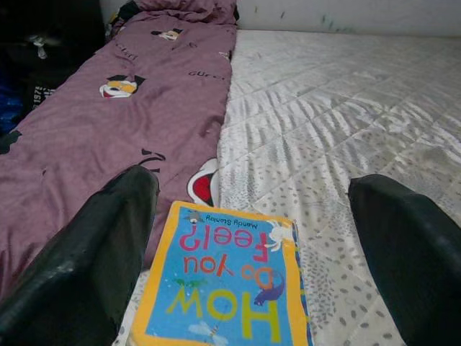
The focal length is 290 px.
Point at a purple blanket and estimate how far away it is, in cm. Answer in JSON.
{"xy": [145, 102], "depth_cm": 64.0}
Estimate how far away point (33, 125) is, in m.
0.559
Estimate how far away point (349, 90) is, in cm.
78.9
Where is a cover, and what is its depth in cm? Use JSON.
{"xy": [225, 286], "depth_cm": 31.1}
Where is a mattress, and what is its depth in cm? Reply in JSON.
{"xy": [328, 109], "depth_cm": 69.2}
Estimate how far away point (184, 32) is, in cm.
109.3
